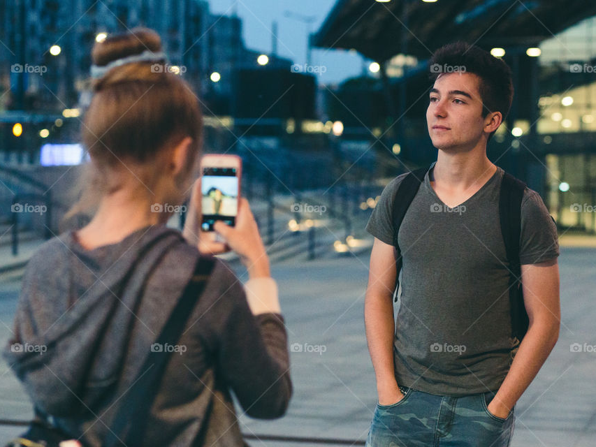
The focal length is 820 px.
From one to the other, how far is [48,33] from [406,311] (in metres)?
36.2

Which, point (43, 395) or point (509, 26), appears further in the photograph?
point (509, 26)

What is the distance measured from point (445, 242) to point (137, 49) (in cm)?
126

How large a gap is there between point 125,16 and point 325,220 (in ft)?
117

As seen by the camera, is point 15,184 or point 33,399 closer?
point 33,399

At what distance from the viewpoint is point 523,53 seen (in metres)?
34.5

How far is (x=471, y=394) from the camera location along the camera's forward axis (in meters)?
2.49

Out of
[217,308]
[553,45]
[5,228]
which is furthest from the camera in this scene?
[553,45]

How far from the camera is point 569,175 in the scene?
33543mm

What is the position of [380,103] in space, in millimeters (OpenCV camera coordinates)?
(5750, -8358, 57241)

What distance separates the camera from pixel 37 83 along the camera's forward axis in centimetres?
2959

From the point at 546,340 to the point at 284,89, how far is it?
29978 mm

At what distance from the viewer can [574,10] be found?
3495 cm

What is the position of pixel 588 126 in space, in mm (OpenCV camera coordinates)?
(11891, -3988, 33608)

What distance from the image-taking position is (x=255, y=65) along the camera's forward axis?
35993 millimetres

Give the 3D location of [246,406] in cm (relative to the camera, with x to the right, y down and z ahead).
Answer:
(-10, 37, 165)

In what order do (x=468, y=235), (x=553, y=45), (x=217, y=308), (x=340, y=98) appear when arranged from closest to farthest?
(x=217, y=308) < (x=468, y=235) < (x=553, y=45) < (x=340, y=98)

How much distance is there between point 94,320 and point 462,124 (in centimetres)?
155

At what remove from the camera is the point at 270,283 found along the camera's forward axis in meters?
1.71

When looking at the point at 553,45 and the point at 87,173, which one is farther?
the point at 553,45

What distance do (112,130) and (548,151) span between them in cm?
3396

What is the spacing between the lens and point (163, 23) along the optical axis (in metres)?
49.8

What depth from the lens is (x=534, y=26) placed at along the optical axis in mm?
37354
